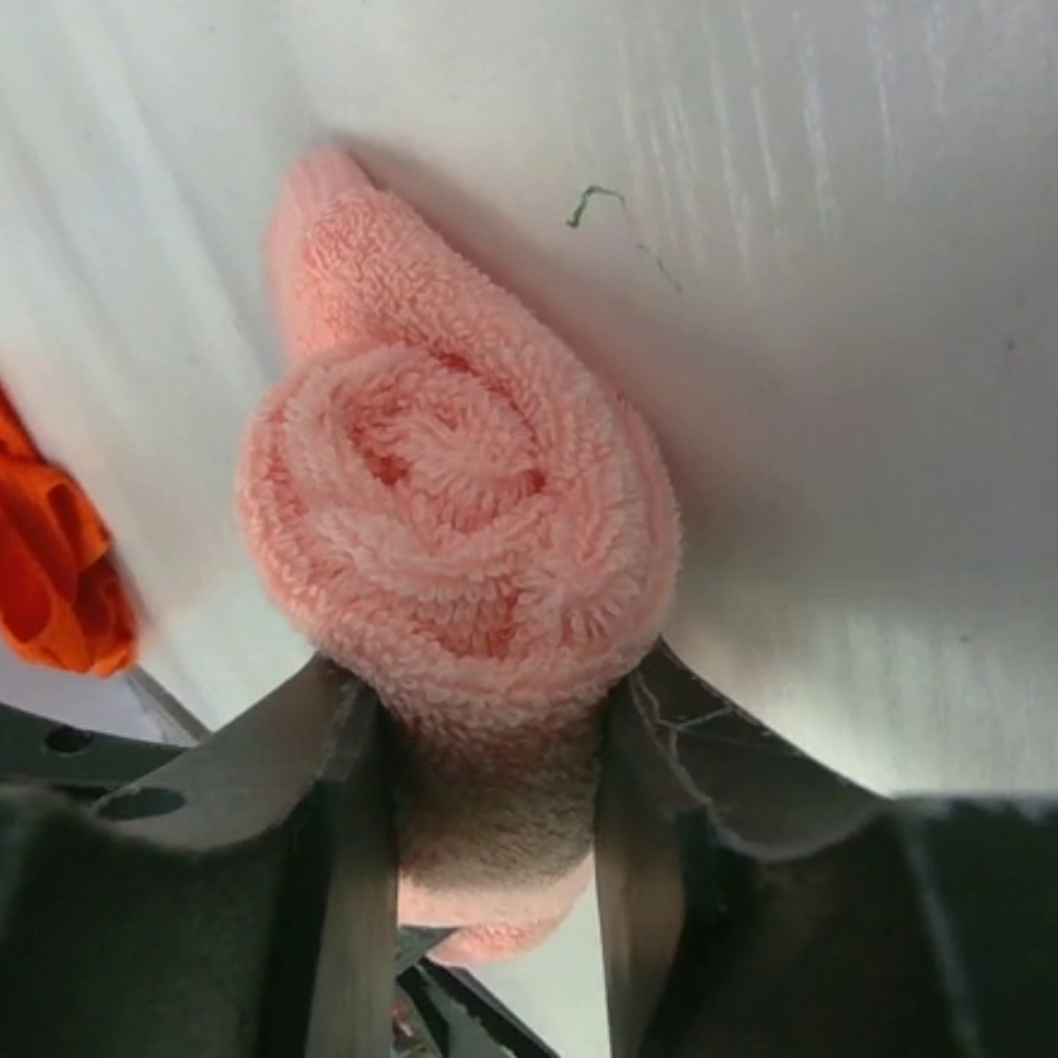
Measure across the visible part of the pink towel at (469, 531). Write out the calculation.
Physical span ≈ 4.7 cm
Opposite edges: (282, 608), (659, 454)
Apparent span = √((659 − 282)² + (608 − 454)²) = 407 px
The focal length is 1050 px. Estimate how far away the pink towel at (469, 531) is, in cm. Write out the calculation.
Distance from the camera = focal length × physical span ÷ apparent span = 1050 × 4.7 ÷ 407 = 12.1 cm
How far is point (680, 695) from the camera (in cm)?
10.0
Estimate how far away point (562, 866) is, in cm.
12.8
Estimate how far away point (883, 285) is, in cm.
9.7
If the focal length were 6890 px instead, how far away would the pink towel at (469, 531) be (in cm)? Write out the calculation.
Distance from the camera = focal length × physical span ÷ apparent span = 6890 × 4.7 ÷ 407 = 79.6 cm
